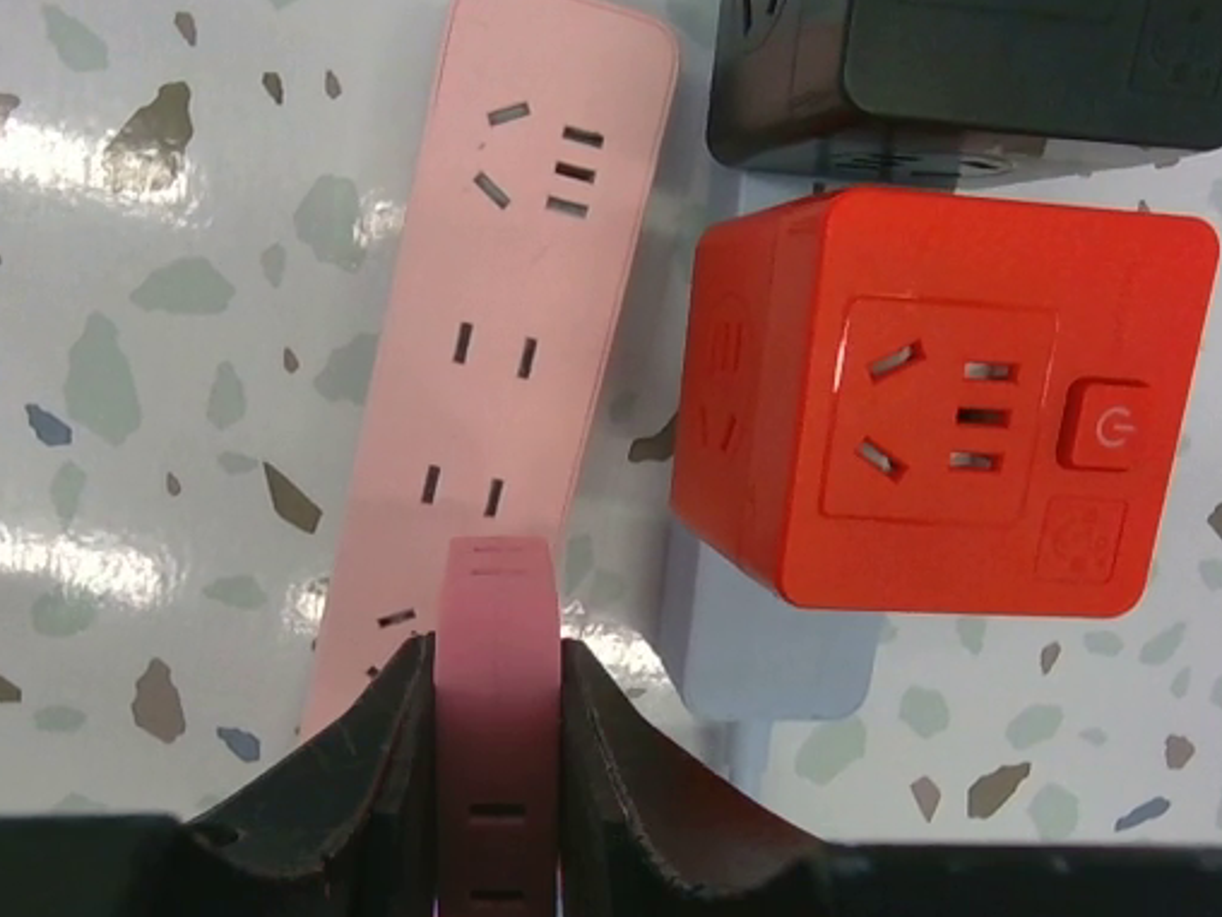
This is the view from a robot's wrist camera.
Question: If the image were flipped top to bottom before planning, on which side, right or left, would the black cube seen at (1018, 54) appear?
Answer: right

Question: A person stands across from the camera looking straight at it. To that person, is the black cube seen at (1018, 54) on the left or right side of the flat pink plug seen at (499, 679)?
Answer: left

Question: Would the red cube socket seen at (934, 415) need a longer hook than the pale blue block seen at (766, 655) to pull it in to the camera?
Answer: no

Question: If objects were handed over in order from the top of the image to the bottom, which of the red cube socket seen at (934, 415) or the pale blue block seen at (766, 655) would be handed over last?
Answer: the pale blue block

Question: Which way, left or right in the camera view, would the red cube socket seen at (934, 415) need to slide to close the horizontal gap with the flat pink plug seen at (499, 679)?
Answer: left

Question: Suppose someone at the camera is told the pink power strip seen at (525, 270) is rightward of the red cube socket seen at (934, 415). Were they told the truth?
Answer: no

